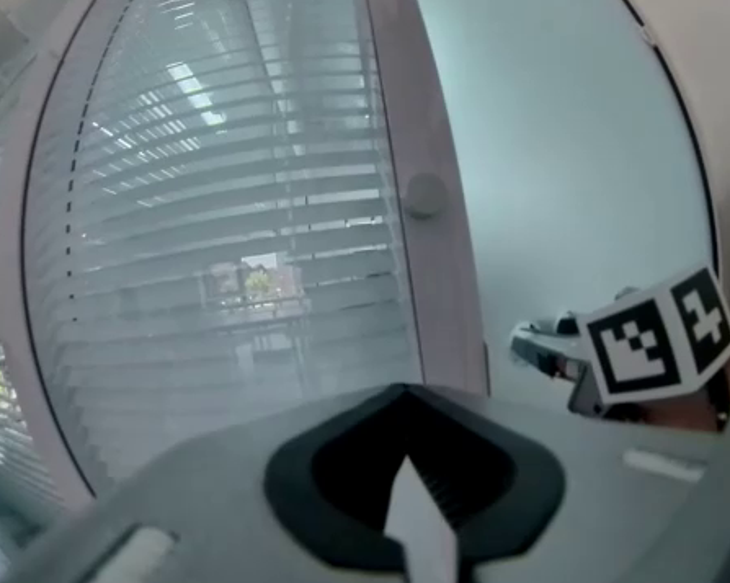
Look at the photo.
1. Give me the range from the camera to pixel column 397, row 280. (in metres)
0.180 m
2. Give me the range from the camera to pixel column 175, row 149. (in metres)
0.153 m
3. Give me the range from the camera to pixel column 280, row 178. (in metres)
0.166 m
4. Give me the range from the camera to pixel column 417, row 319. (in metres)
0.175 m
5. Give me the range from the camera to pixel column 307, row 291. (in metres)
0.176 m
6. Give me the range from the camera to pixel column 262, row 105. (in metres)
0.157 m
